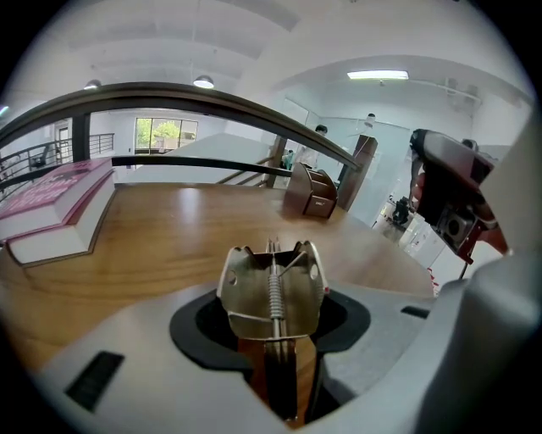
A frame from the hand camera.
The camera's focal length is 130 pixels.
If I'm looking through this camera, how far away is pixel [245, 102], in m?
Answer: 0.329 metres
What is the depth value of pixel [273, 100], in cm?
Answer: 240.9 centimetres
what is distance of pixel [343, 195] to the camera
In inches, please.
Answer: 42.0 inches
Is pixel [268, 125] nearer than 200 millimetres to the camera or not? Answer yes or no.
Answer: no
